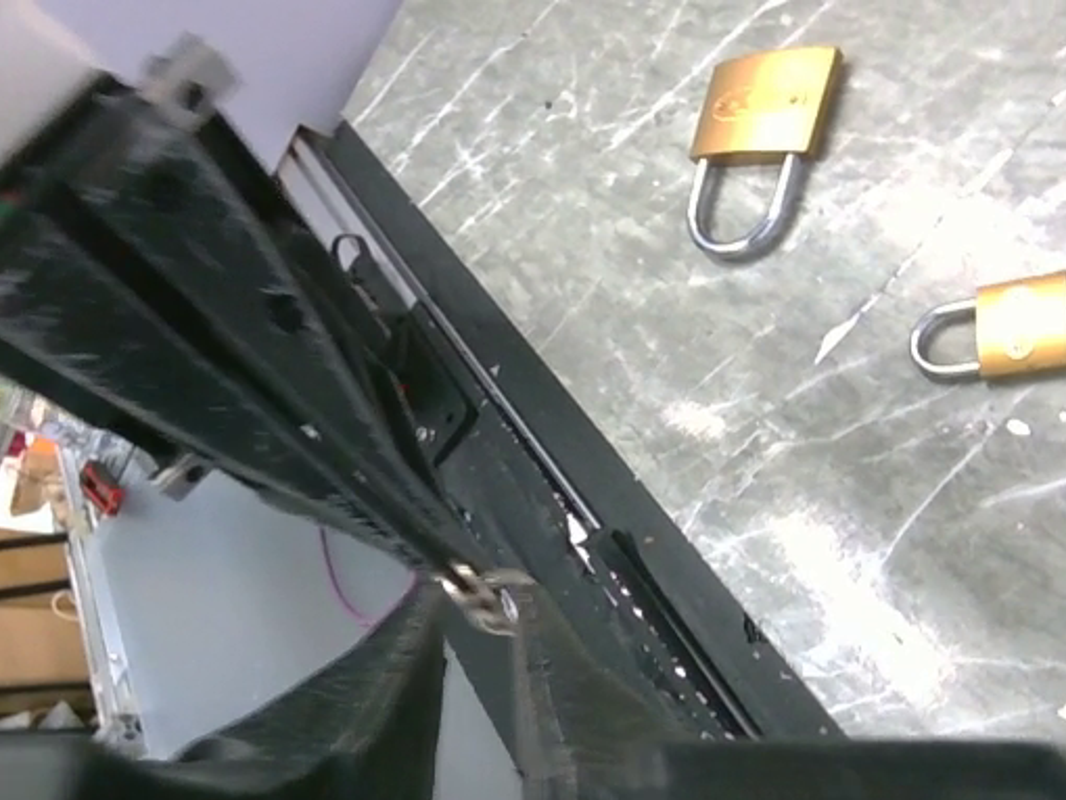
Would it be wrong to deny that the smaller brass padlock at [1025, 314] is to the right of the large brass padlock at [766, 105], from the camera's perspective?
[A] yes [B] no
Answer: [A] yes
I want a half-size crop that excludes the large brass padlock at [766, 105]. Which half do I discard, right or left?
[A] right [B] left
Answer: [A] right
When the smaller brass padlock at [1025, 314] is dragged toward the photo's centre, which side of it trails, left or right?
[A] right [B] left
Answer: [A] right
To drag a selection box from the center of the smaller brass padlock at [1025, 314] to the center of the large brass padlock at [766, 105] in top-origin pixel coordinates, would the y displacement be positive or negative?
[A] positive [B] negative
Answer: [B] negative
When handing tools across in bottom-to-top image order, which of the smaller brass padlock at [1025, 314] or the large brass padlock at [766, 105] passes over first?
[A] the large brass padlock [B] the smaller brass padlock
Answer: [B] the smaller brass padlock
